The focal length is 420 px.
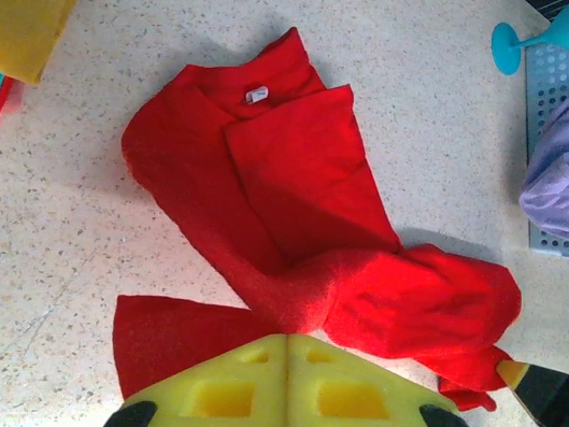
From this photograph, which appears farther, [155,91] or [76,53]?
[155,91]

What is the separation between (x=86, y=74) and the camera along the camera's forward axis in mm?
300

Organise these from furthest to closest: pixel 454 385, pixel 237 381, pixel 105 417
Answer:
pixel 454 385, pixel 105 417, pixel 237 381

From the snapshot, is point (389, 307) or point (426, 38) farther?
point (426, 38)

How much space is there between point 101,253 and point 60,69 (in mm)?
135

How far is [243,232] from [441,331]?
25.9 centimetres

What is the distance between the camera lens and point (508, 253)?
60.5 cm

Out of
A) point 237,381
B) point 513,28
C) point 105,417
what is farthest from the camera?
point 513,28

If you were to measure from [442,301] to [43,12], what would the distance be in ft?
1.447

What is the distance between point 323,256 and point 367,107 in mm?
185

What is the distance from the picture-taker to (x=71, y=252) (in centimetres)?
29.7

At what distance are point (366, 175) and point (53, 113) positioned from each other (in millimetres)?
278

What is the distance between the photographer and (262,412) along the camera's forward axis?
0.062m

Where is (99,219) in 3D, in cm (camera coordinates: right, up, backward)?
(-13.6, -0.5, -30.6)

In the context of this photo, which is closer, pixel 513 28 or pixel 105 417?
pixel 105 417

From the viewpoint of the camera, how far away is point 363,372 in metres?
0.073

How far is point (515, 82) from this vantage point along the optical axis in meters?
0.616

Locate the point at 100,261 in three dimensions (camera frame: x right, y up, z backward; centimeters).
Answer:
(-13.6, -3.6, -30.7)

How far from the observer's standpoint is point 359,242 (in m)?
0.412

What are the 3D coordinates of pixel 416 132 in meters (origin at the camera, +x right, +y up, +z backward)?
(0.157, 0.096, -0.495)

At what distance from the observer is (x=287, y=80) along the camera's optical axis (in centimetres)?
37.0

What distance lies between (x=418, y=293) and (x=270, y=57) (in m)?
0.283

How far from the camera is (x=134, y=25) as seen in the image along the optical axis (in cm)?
31.8
